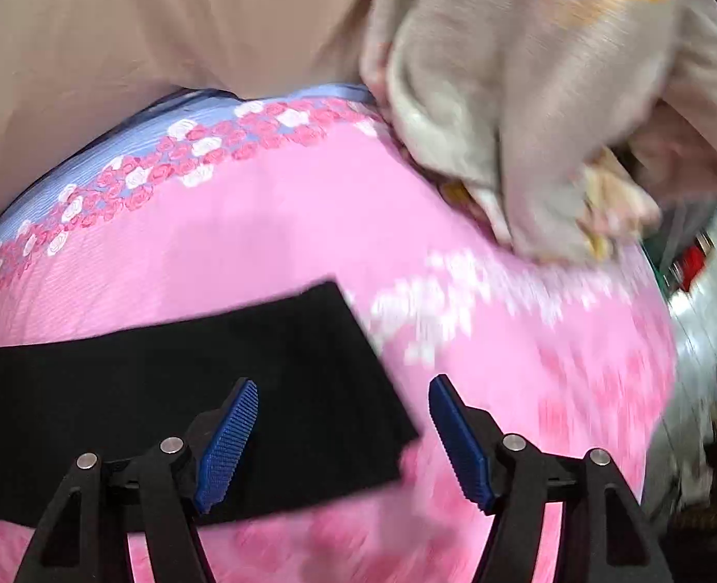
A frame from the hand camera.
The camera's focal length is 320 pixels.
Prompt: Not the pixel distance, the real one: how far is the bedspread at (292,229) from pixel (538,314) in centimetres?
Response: 22.4

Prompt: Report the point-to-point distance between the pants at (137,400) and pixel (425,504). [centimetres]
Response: 20.3

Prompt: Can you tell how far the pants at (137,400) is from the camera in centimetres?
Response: 17.4

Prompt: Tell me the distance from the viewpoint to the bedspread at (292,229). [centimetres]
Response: 25.9

